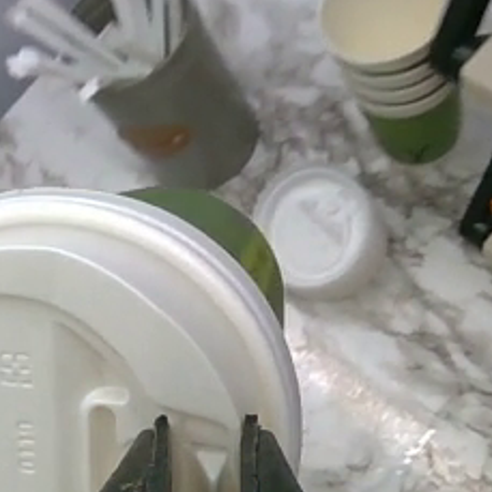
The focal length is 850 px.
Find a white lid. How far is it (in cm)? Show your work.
Pixel: (319, 220)
Edges: (297, 170), (352, 294)
Apparent span = √((352 − 297)² + (294 − 170)²) = 136 px
Actual span ≈ 10.1 cm
Depth = focal length × actual span ÷ apparent span = 850 × 10.1 ÷ 136 = 63.1 cm
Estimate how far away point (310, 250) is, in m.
0.622
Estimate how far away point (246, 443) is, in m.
0.135
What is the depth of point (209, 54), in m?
0.619
